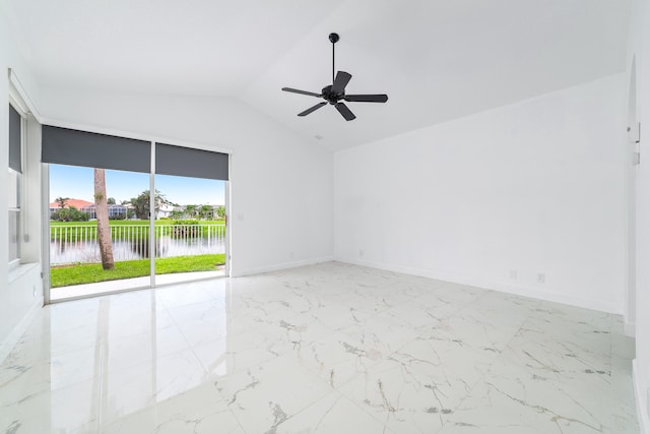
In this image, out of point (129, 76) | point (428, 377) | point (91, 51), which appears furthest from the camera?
point (129, 76)

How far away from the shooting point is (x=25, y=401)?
1586 mm

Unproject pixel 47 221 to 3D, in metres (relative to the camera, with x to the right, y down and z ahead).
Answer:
(-3.62, 0.05, 3.24)

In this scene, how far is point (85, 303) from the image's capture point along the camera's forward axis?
3320 mm

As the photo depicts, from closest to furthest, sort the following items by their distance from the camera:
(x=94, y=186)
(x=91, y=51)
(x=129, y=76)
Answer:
(x=91, y=51)
(x=129, y=76)
(x=94, y=186)

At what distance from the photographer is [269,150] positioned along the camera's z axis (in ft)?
17.4

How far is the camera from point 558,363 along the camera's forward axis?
78.1 inches

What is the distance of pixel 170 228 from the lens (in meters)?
5.61

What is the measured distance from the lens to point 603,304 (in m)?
3.02

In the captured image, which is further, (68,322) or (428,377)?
(68,322)

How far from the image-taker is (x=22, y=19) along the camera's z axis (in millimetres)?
2115

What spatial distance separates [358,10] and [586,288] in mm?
4308

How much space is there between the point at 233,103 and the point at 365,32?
2.91 m

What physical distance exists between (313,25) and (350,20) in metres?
0.46

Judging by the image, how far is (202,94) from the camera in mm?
4312

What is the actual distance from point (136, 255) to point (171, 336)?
3897 millimetres

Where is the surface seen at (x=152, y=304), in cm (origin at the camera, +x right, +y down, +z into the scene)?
(-231, 117, 334)

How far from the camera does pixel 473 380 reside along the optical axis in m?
1.78

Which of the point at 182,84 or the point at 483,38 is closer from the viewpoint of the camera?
the point at 483,38

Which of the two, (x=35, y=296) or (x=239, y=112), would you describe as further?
(x=239, y=112)

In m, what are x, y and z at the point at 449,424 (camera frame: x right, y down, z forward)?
(0.70, 1.17, 1.40)

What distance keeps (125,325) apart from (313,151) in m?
4.75

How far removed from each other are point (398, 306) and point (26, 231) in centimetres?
477
